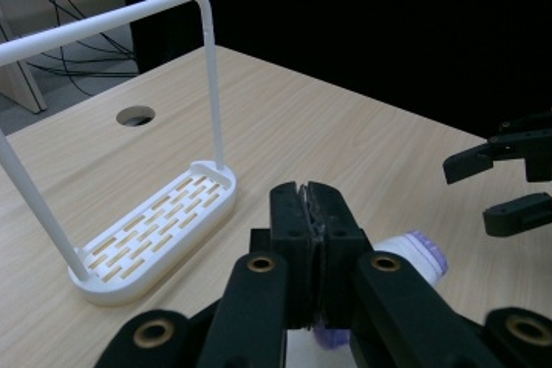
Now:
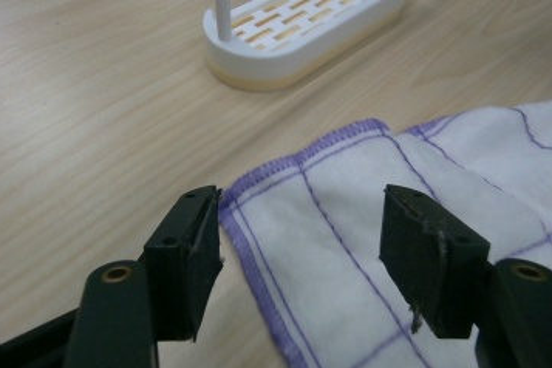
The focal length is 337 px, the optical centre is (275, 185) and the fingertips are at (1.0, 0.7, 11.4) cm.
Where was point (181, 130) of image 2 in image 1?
[50, 359]
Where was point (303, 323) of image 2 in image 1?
out of view
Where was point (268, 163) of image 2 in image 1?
out of view
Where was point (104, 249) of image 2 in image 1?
out of view
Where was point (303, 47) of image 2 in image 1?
[154, 265]
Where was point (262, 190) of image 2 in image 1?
out of view
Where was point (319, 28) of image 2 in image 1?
[168, 243]
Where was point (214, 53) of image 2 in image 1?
[78, 287]
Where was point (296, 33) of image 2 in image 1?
[148, 249]
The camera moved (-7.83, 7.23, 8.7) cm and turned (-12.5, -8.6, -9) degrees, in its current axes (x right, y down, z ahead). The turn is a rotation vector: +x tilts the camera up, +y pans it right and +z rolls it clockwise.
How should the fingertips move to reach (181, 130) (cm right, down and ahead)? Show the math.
In image 1: (50, 359)
Lens distortion: small
Corrected for the turn = (50, 359) rotated by (12.5, 8.6, 9) degrees = (114, 237)
Shift in y = 237 - 130 = 107 px
Pixels from centre = 237 - 185 = 52 px
Depth = (focal length * move down - pixels from centre * move ahead) / shift = (337 * 7.23 - 52 * 8.7) / 107 = (2436.51 - 452.4) / 107 = 1984.11 / 107 = 18.5 cm
Right of the camera = (x - centre x) * depth / focal length = (181 - 275) * 18.5 / 337 = -5.2 cm
Down from the camera = (y - centre y) * depth / focal length = (130 - 185) * 18.5 / 337 = -3.0 cm
From the fingertips = (right, down, depth) - fingertips = (-5.2, -3.0, 18.5) - (1.0, 0.7, 11.4) = (-6.2, -3.7, 7.1) cm
If I closed now, would that point be between the fingertips? no
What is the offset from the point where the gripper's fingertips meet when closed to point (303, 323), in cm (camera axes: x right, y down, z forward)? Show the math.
In image 1: out of view, so can't triangulate
Depth ≈ 13.1 cm
Right of the camera = (x - centre x) * depth / focal length = (303 - 275) * 13.1 / 337 = 1.1 cm
Down from the camera = (y - centre y) * depth / focal length = (323 - 185) * 13.1 / 337 = 5.4 cm
From the fingertips = (right, down, depth) - fingertips = (1.1, 5.4, 13.1) - (1.0, 0.7, 11.4) = (0.1, 4.7, 1.7) cm
If I closed now, would that point be between the fingertips? no
